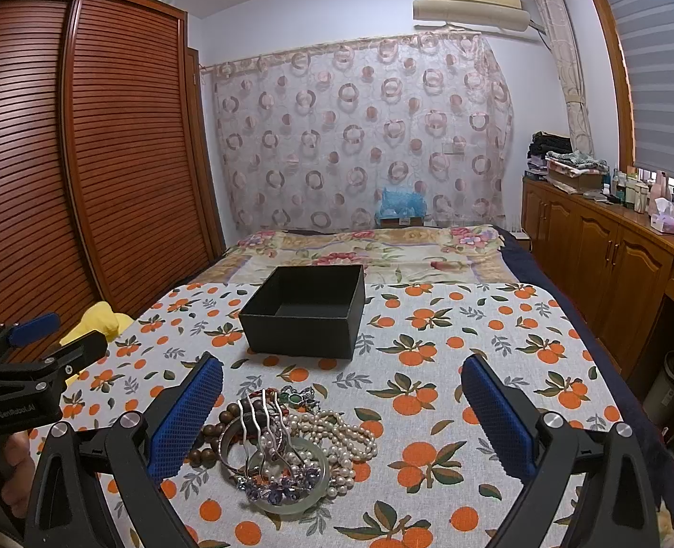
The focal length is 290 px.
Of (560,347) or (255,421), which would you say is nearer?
(255,421)

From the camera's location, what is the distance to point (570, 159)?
1189 mm

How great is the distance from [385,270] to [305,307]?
782 millimetres

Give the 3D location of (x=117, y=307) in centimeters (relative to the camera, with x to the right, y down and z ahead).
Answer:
(-79.4, 11.8, 83.6)

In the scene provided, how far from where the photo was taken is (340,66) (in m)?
1.784

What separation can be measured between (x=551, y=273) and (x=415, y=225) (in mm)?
1018

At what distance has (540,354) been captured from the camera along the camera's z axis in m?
0.269

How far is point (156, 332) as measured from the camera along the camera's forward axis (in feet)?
1.322

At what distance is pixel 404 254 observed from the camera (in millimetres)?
1294

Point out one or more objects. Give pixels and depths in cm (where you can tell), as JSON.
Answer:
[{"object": "pearl necklace", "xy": [344, 436]}, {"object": "pale jade bangle", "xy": [298, 505]}, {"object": "silver hair comb", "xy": [262, 422], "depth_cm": 23.8}, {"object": "floral quilt", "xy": [368, 251], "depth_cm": 139.2}, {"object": "orange-print cloth", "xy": [439, 383], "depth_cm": 26.7}]

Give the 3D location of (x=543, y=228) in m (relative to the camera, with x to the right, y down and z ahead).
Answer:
(1.428, -0.318, 1.651)

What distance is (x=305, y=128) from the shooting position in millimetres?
2027

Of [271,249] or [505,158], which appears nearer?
[271,249]

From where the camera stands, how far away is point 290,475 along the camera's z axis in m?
0.180

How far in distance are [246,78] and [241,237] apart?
1386mm

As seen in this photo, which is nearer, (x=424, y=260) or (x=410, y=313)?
(x=410, y=313)

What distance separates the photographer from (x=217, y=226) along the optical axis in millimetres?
2295

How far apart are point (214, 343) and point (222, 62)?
2.512 meters
